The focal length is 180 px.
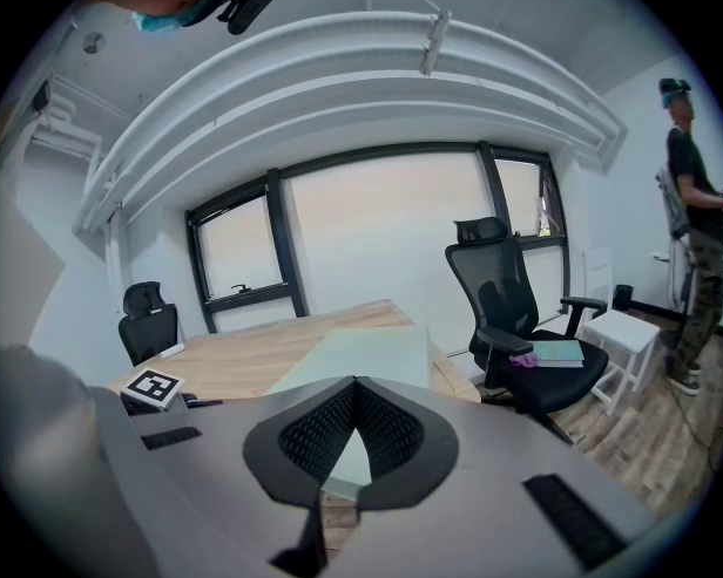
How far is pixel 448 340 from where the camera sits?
1269 mm

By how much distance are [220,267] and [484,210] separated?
2095 mm

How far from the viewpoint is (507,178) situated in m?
1.10

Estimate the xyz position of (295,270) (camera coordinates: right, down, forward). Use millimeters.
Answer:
(-440, -124, 1136)

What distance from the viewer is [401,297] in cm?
122.3

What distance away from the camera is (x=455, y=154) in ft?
3.50

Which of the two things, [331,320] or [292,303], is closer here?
[331,320]

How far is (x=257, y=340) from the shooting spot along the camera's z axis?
2.123ft

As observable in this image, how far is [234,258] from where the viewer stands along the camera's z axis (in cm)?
117.0

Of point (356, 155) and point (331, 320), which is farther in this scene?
point (356, 155)

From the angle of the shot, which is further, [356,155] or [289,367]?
[356,155]

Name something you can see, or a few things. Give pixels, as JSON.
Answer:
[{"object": "person", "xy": [698, 221]}, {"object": "board", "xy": [363, 349]}]

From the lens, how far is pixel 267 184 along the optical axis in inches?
41.60

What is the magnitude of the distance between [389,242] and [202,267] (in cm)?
148.9

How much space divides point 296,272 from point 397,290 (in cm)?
69.8

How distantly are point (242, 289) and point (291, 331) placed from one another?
2.686 feet

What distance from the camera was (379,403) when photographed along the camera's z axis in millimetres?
84

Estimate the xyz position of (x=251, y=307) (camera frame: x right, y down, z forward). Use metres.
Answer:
(-0.817, 0.142, 1.201)
